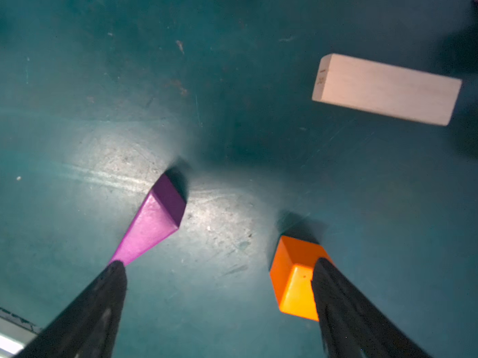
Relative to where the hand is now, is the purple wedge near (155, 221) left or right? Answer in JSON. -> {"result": "left"}
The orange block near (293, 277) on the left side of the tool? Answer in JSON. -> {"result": false}
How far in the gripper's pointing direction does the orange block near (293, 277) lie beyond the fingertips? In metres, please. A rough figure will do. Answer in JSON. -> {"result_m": 0.02}
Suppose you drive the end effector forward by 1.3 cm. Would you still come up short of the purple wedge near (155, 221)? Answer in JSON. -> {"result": true}
